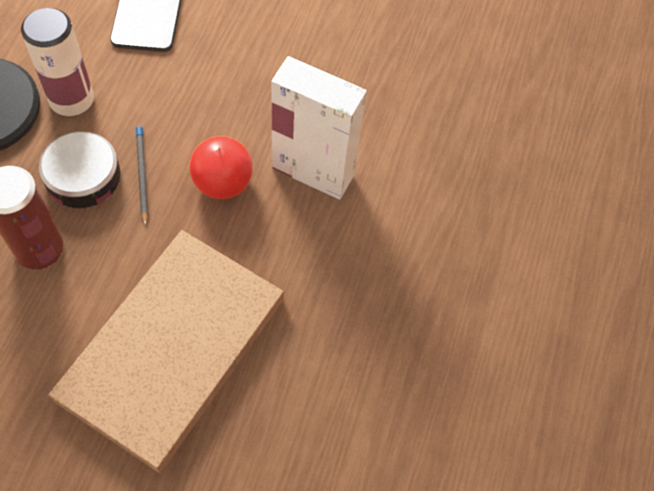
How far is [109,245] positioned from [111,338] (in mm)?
121

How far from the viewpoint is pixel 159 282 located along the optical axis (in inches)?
35.61

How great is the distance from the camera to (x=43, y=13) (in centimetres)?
91.8

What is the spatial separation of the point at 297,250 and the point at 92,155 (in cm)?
25.2

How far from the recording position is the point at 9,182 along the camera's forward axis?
2.703 ft

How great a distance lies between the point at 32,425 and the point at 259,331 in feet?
0.802

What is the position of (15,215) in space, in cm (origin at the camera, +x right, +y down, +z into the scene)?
(-29.7, -2.9, 82.1)

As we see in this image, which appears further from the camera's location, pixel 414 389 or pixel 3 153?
pixel 3 153

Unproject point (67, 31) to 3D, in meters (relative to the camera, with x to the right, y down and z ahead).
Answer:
(-0.275, -0.227, 0.911)

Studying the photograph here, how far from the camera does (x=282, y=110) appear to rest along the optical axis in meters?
0.889

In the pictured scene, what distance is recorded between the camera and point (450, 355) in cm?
91.1

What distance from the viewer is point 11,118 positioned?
3.261ft

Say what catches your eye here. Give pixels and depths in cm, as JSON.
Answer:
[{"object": "can", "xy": [58, 60], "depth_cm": 92.7}]

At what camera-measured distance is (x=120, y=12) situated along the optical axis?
1084 mm

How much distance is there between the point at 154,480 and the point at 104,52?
532 mm

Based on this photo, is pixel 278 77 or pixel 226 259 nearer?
pixel 278 77

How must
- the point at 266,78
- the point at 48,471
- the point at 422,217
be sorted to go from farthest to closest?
1. the point at 266,78
2. the point at 422,217
3. the point at 48,471

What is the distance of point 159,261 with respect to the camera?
91.5 centimetres
